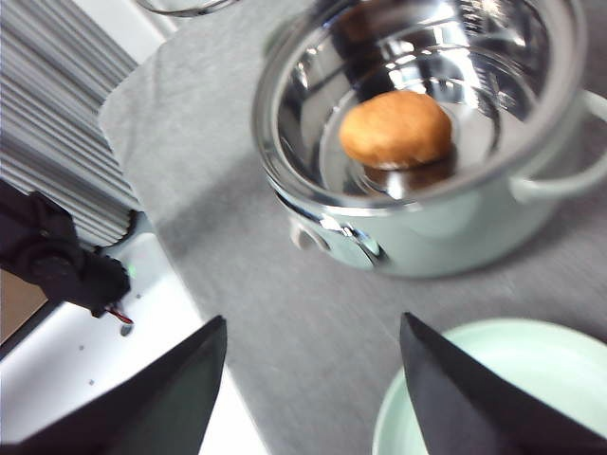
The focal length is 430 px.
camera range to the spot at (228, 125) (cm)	58.7
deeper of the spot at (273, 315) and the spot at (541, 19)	spot at (273, 315)
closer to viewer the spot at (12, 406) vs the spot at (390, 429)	spot at (390, 429)
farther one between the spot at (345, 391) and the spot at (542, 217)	spot at (345, 391)
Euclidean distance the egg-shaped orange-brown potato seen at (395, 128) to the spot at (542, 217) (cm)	12.6
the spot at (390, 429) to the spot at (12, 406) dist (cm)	48.5
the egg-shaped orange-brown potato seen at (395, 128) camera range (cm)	33.4
